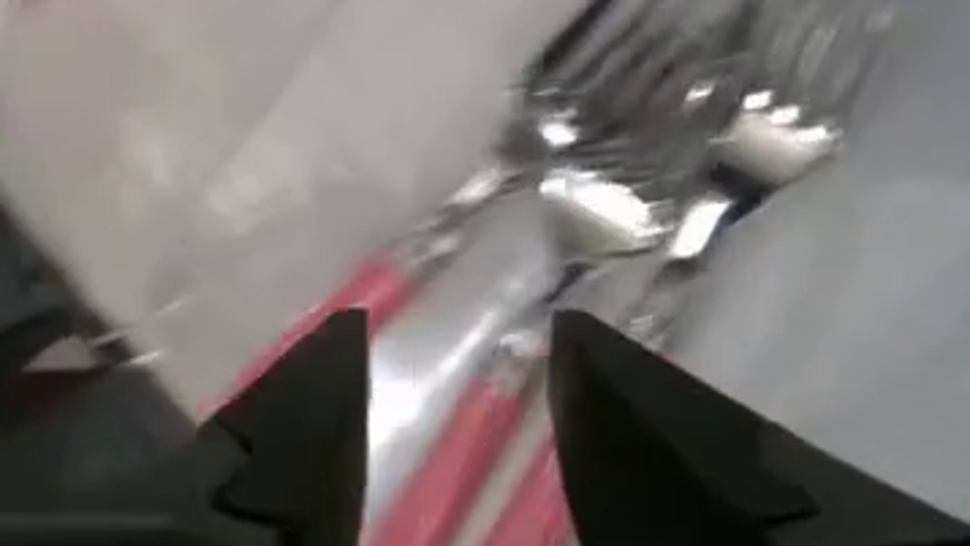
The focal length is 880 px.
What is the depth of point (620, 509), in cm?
7.8
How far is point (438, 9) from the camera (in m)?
0.204
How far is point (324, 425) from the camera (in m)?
0.073
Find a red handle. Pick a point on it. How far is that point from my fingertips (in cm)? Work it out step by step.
Where the fingertips would meet: at (464, 346), depth ≈ 10.9 cm
Red handle: at (457, 482), depth ≈ 22.6 cm
Ahead = object depth - fingertip depth = 22.6 - 10.9 = 11.7 cm
Right of the fingertips ≈ 1.0 cm
Down from the fingertips ≈ 5.5 cm
Total distance = √(ahead² + right² + down²) = √(11.7² + 1.0² + 5.5²) = 13.0 cm
